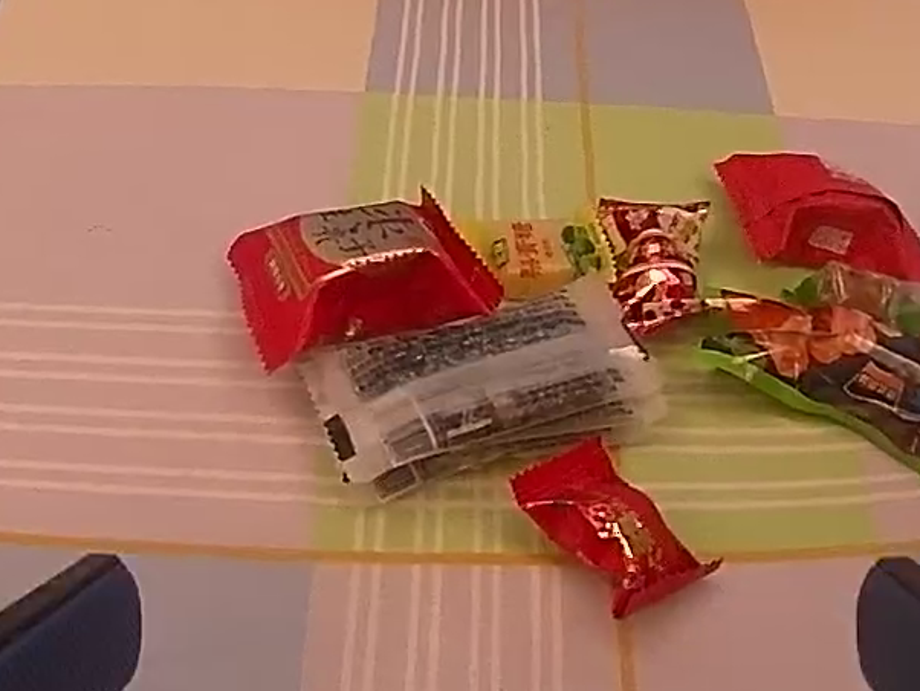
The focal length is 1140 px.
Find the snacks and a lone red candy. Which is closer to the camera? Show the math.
Snacks: pixel (656, 268), depth: about 32.5 cm
Lone red candy: pixel (609, 526), depth: about 26.4 cm
Depths: 26.4 < 32.5
Closer: lone red candy
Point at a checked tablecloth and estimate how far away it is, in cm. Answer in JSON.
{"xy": [71, 240], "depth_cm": 32.5}
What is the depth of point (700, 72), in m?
0.409
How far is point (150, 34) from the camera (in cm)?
39.0
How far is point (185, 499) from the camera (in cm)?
27.6
